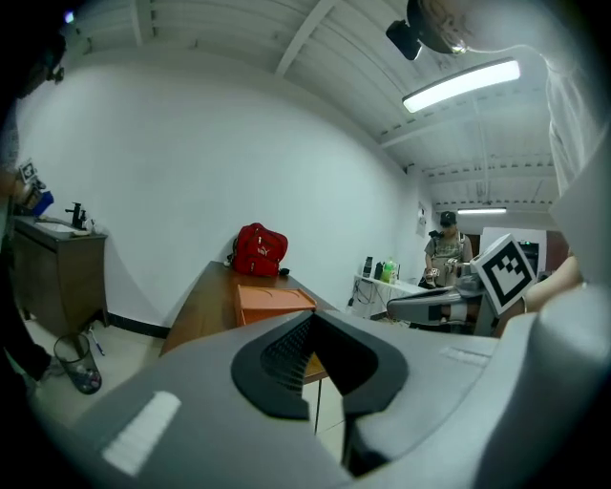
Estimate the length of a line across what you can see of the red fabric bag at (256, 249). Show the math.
Actual size ≈ 32.9 cm
Opposite edges: (235, 242), (281, 259)
Apparent size = √((281 − 235)² + (259 − 242)²) = 49 px
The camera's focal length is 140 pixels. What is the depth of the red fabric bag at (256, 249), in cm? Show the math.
Distance from the camera = focal length × actual size / apparent size = 140 × 32.9 / 49 = 94.0 cm
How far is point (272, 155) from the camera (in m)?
1.070
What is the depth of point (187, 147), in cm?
74.1
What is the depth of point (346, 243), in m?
1.535
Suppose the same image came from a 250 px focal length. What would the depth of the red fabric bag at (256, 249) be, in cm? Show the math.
Distance from the camera = focal length × actual size / apparent size = 250 × 32.9 / 49 = 167.9 cm
